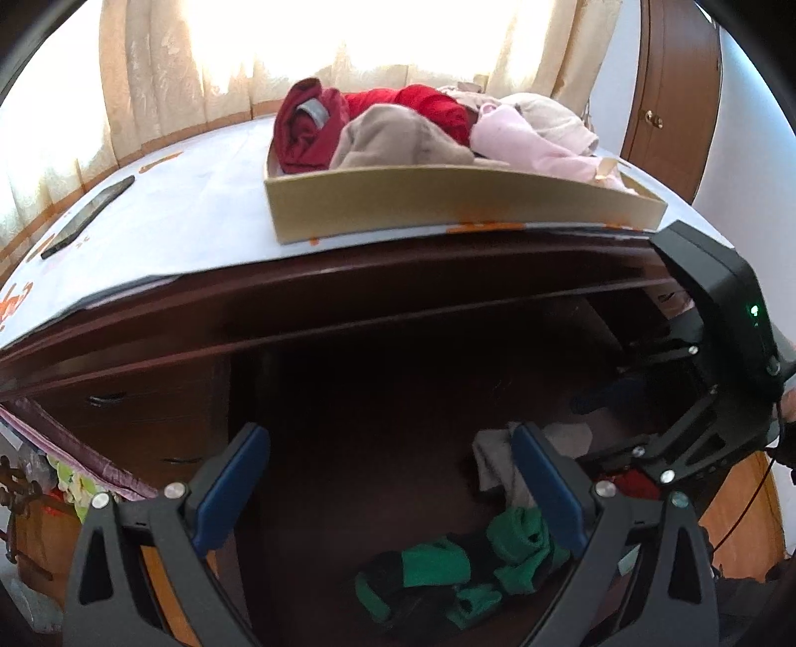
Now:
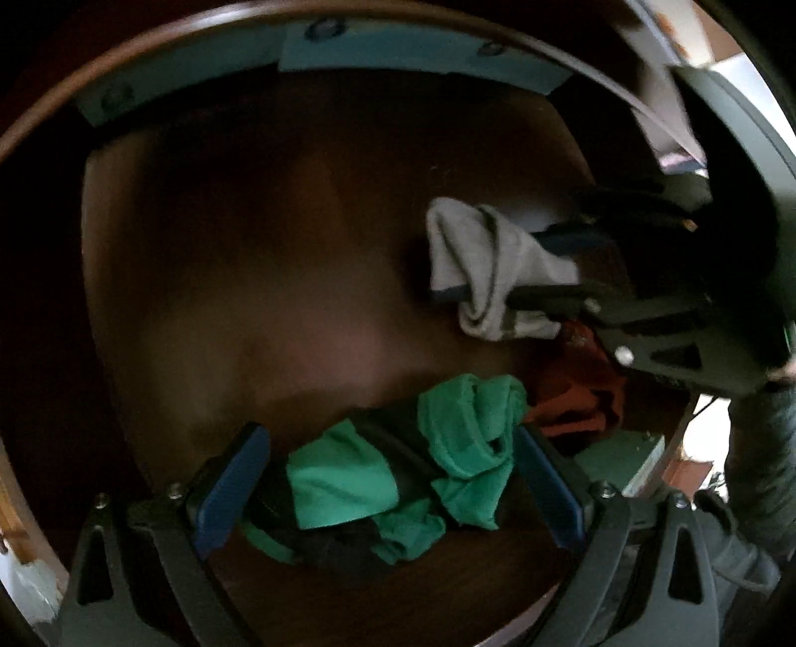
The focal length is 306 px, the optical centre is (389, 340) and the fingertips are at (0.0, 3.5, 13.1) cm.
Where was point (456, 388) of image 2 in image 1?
[511, 510]
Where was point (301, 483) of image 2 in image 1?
[409, 558]
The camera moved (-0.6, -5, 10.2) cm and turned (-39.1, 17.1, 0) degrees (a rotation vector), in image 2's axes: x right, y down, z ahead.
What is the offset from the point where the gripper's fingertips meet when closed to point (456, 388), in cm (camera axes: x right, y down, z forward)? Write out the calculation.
Match in image 1: (511, 510)
Lens distortion: too large to triangulate
Depth ≈ 13.2 cm
Right of the camera = (x - centre x) * depth / focal length = (456 - 389) * 13.2 / 306 = 2.9 cm
Down from the camera = (y - centre y) * depth / focal length = (388 - 340) * 13.2 / 306 = 2.1 cm
From the fingertips = (right, down, depth) - fingertips = (2.9, 2.1, 13.2) - (0.0, 3.5, 13.1) = (2.9, -1.4, 0.1) cm
Is that point where the fingertips would close? maybe
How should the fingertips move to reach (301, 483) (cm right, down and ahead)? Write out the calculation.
Match in image 1: (409, 558)
Lens distortion: too large to triangulate
Depth ≈ 11.3 cm
Right of the camera ≈ -3.7 cm
Down from the camera ≈ 5.9 cm
From the fingertips = (right, down, depth) - fingertips = (-3.7, 5.9, 11.3) - (0.0, 3.5, 13.1) = (-3.7, 2.4, -1.8) cm
Is that point where the fingertips would close? no
